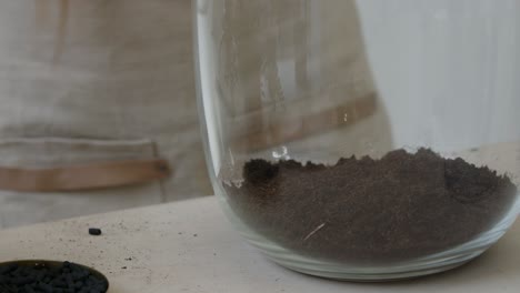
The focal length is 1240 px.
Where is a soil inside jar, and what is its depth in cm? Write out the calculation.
Position in the image: (370, 204)
Edge pixels: (230, 204), (515, 198)
Size in pixels = √((515 − 230)² + (204 − 198)²) = 285 px
Real size ≈ 19.5 cm
Depth = focal length × real size ÷ size in pixels = 1240 × 19.5 ÷ 285 = 84.8 cm
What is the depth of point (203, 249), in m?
0.978
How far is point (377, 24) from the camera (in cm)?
86.1
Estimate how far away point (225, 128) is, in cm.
91.4
